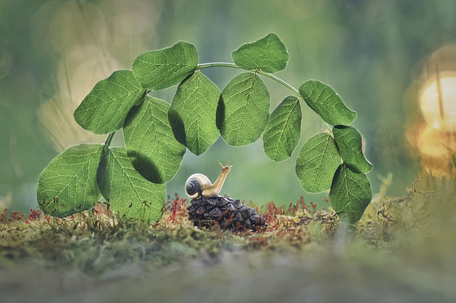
What is the distance between the camera and the green leaf @ (x=152, y=141)? Tell me briefly.
Depth: 8 in.
Pixel (x=164, y=149) is how far from the camera? Answer in a sentence.
The camera is 8 in from pixel (x=164, y=149).
Need depth of pixel (x=248, y=110) from the camera. Answer in a sentence.
The depth is 8 in.
What's the camera's distance to pixel (x=188, y=75)? Tell me briefly.
Depth: 8 in.
Depth reading at pixel (x=228, y=213)? Answer in a sentence.
The camera is 8 in from pixel (x=228, y=213).
